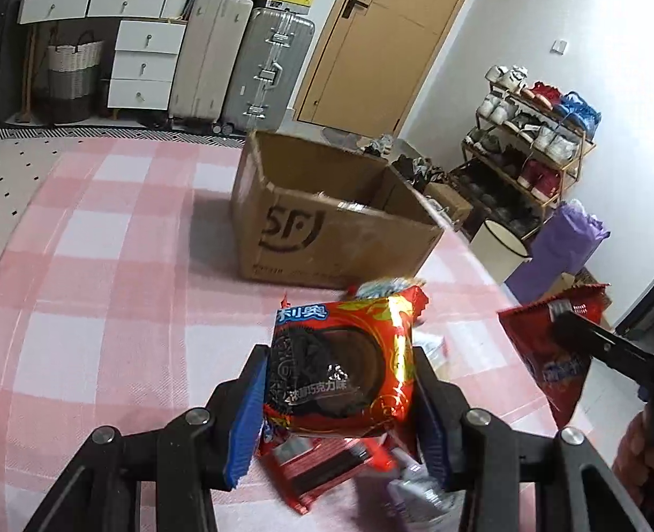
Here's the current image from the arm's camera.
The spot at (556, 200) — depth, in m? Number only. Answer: 1.6
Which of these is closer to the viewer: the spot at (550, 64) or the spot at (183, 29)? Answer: spot at (183, 29)
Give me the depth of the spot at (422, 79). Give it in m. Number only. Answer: 2.9
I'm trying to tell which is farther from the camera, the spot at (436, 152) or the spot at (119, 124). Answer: spot at (436, 152)
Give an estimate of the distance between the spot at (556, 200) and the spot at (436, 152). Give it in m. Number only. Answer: 1.4
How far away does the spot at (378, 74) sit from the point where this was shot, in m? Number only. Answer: 2.7
